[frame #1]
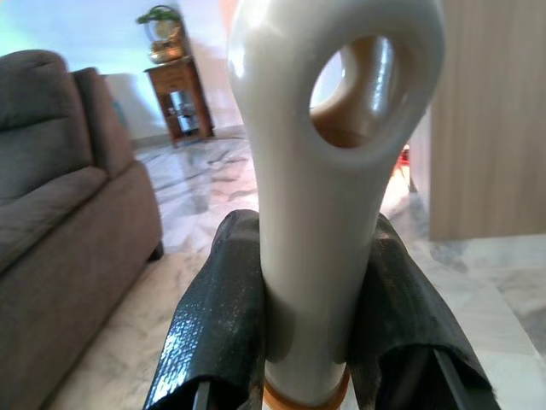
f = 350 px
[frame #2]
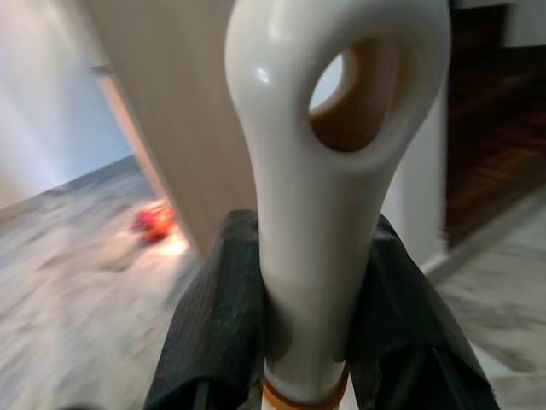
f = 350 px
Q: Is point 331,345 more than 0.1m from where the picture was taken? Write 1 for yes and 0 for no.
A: 0
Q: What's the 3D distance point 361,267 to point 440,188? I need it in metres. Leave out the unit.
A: 0.874
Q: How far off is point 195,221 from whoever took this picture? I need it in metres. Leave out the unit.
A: 1.033
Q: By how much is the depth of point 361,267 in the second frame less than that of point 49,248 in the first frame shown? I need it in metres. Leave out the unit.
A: 0.844
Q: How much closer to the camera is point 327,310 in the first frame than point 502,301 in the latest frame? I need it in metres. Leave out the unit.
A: 0.823
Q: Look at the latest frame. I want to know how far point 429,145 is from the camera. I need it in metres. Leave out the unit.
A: 0.778
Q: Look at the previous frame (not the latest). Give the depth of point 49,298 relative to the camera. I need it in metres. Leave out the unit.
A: 0.900
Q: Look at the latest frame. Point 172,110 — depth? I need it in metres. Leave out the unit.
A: 0.896
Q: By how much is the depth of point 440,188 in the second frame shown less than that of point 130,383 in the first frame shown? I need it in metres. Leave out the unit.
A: 0.129
